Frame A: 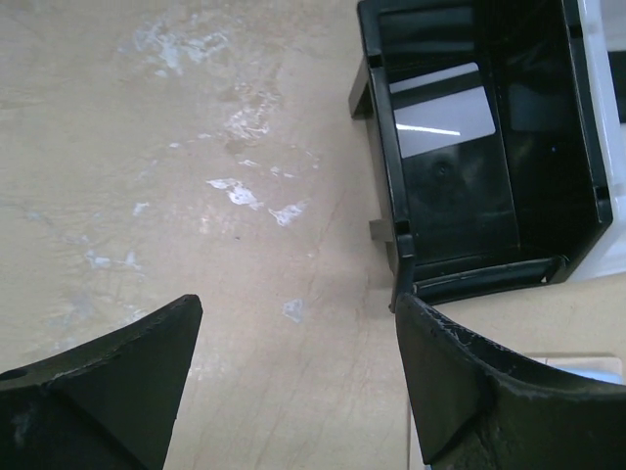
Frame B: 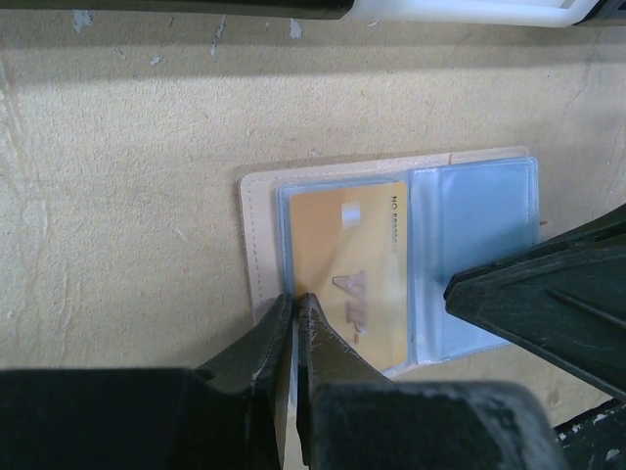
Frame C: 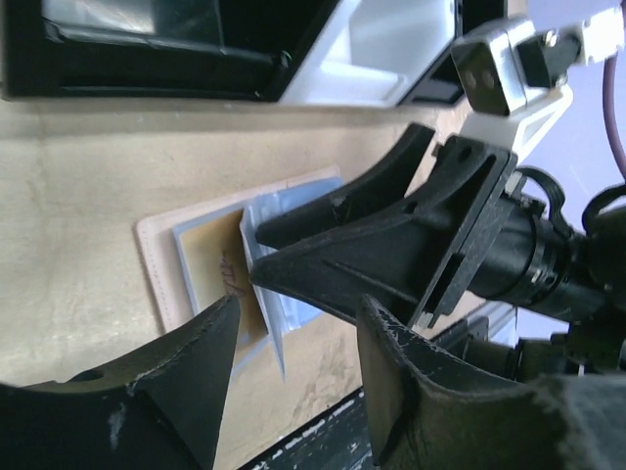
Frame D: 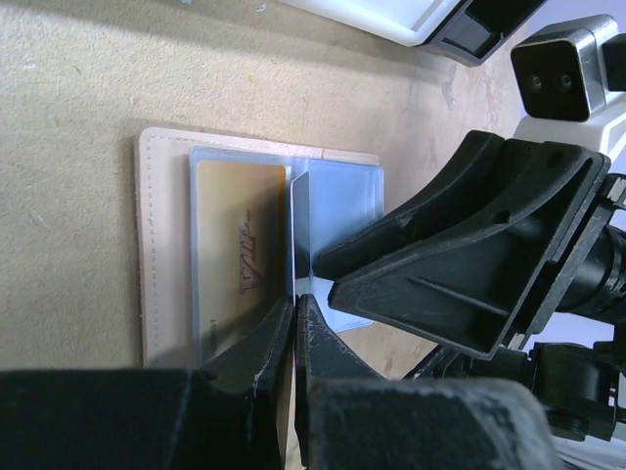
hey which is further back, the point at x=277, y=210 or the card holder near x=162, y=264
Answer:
the point at x=277, y=210
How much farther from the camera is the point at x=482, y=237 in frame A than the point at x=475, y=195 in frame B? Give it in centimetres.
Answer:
10.2 cm
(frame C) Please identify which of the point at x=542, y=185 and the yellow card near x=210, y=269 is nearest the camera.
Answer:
the point at x=542, y=185
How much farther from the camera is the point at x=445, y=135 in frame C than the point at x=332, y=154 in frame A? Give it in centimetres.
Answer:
16.0 cm
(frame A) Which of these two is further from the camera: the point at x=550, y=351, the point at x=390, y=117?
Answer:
the point at x=550, y=351
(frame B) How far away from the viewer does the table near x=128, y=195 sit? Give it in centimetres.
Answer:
12.6 cm
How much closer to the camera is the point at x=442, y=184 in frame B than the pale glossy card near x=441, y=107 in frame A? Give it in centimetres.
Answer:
10.5 cm
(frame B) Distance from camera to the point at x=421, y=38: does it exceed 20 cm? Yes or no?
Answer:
no
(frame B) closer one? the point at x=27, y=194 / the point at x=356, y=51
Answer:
the point at x=27, y=194
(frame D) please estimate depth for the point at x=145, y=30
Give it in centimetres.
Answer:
11.9 cm
